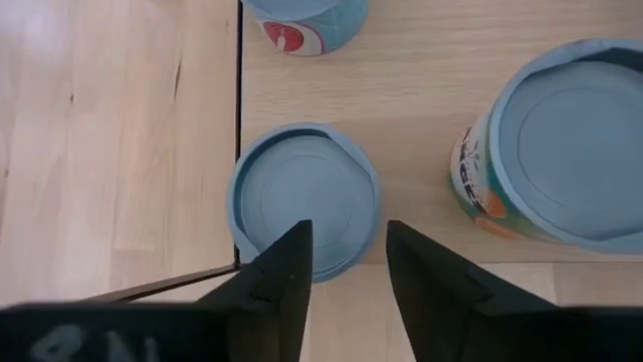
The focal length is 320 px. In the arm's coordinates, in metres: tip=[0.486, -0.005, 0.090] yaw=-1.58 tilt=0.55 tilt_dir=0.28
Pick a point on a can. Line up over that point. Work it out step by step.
Can: pixel (548, 154)
Spot straight below the gripper: (355, 235)
Offset right in the picture: about 0.059 m
Offset up in the picture: about 0.024 m
Picture right, in the arm's axes = (cos(yaw), sin(yaw)) = (cos(-1.58), sin(-1.58)) = (-0.009, -1.000)
Picture up, in the arm's axes = (-sin(yaw), cos(yaw)) = (1.000, -0.009)
Move = offset right * picture right + offset up * picture up = 0.059 * (-0.009, -1.000) + 0.024 * (1.000, -0.009) = (0.023, -0.059) m
Target = tip + move = (0.486, -0.005) + (0.023, -0.059) = (0.509, -0.064) m
Distance to move = sqrt(0.023^2 + (-0.059)^2) = 0.063 m
Already lined up (within 0.02 m)? 0.063 >= 0.02, so no
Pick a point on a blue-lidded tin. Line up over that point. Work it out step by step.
Blue-lidded tin: pixel (308, 26)
Spot straight below the gripper: (355, 235)
Offset right in the picture: about -0.021 m
Offset up in the picture: about 0.096 m
Picture right, in the arm's axes = (cos(yaw), sin(yaw)) = (cos(-1.58), sin(-1.58)) = (-0.009, -1.000)
Picture up, in the arm's axes = (-sin(yaw), cos(yaw)) = (1.000, -0.009)
Move = offset right * picture right + offset up * picture up = -0.021 * (-0.009, -1.000) + 0.096 * (1.000, -0.009) = (0.096, 0.020) m
Target = tip + move = (0.486, -0.005) + (0.096, 0.020) = (0.582, 0.015) m
Distance to move = sqrt(0.096^2 + 0.020^2) = 0.098 m
Already lined up (within 0.02 m)? 0.098 >= 0.02, so no
